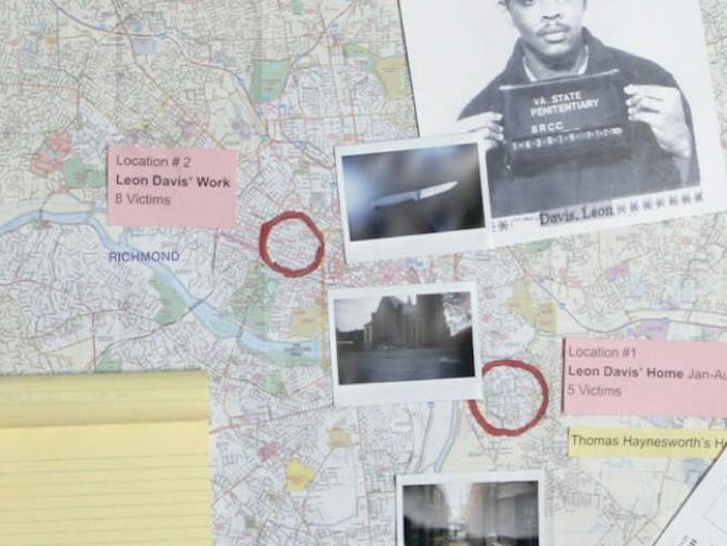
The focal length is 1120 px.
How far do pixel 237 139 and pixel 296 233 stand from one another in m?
0.09

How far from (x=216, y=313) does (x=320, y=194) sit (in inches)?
5.1

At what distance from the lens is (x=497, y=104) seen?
0.96m

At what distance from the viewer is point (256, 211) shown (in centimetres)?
92

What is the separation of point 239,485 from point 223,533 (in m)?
0.04

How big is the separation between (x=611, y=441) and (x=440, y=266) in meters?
0.20

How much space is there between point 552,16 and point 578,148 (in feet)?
0.36

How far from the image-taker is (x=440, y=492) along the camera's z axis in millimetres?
979

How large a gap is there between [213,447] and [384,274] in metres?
0.20

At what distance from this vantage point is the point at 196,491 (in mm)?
924

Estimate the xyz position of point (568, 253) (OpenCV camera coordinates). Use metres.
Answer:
(0.16, -0.02, 0.99)

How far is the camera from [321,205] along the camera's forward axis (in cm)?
93

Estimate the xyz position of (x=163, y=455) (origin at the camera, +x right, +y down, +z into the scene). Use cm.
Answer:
(-16, 15, 91)

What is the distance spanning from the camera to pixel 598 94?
0.97m

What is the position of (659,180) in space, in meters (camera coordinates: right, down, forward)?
(0.24, -0.08, 1.00)

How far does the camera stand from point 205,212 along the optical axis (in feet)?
3.00

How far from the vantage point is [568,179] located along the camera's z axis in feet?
3.20

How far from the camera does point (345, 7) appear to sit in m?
0.92
